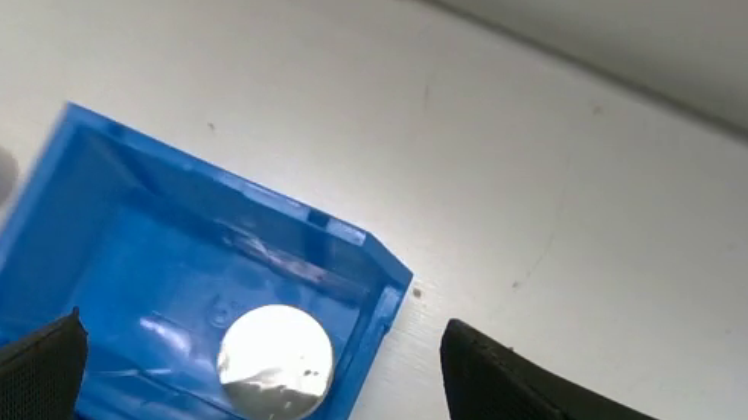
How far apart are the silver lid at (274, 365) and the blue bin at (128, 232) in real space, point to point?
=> 22.2 centimeters.
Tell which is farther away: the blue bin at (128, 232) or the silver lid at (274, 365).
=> The blue bin.
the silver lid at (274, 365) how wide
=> 5.6 centimeters.
